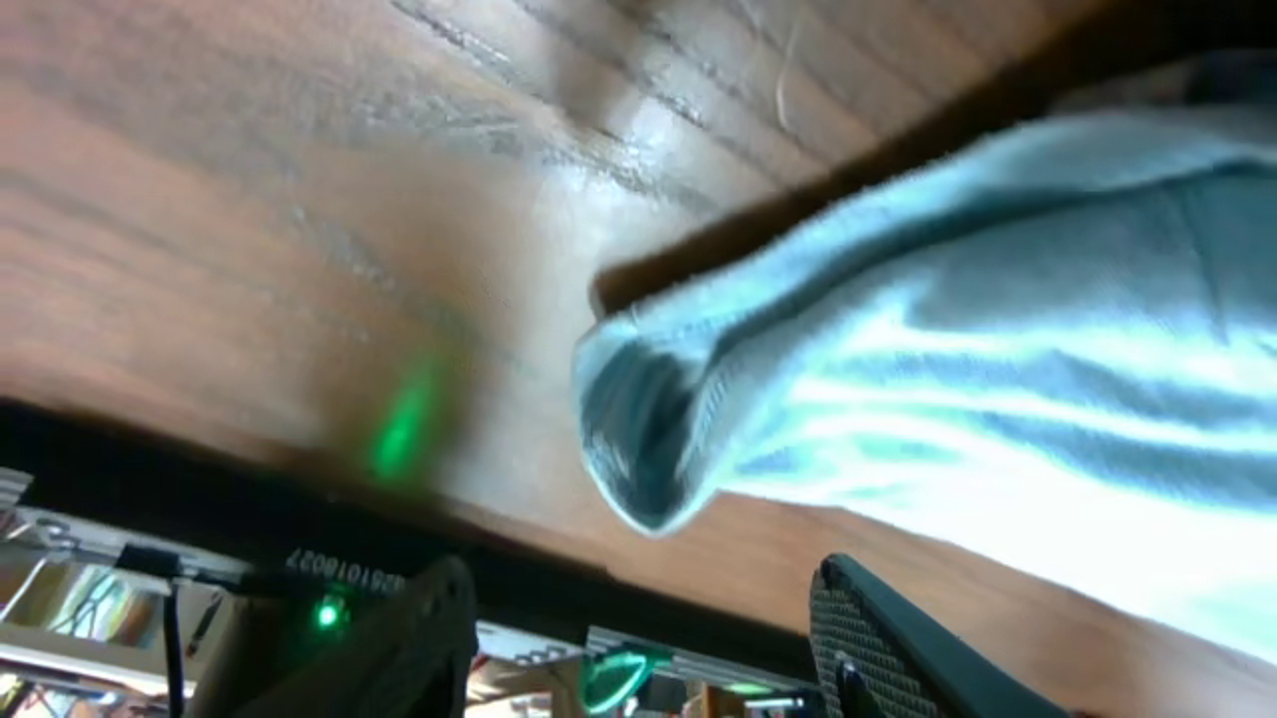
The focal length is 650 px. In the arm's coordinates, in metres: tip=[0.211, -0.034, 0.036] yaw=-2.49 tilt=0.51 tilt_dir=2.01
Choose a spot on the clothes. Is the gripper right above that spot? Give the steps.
Clothes: pixel (659, 431)
Going straight down, the gripper lands at: (668, 346)
Gap right in the picture ≈ 0.000 m
Gap up in the picture ≈ -0.016 m
Picture right, in the arm's axes = (cos(yaw), sin(yaw)) = (cos(-2.49), sin(-2.49)) = (-0.795, -0.606)
Picture up, in the arm's axes = (-sin(yaw), cos(yaw)) = (0.606, -0.795)
Move = gap right × picture right + gap up × picture up = 0.000 × (-0.795, -0.606) + (-0.016) × (0.606, -0.795) = (-0.010, 0.013) m
New position = tip + move = (0.211, -0.034) + (-0.010, 0.013) = (0.201, -0.021) m
Distance to move = √((-0.010)² + 0.013²) = 0.016 m
Lined up (within 0.02 m)? 0.016 < 0.02, so yes
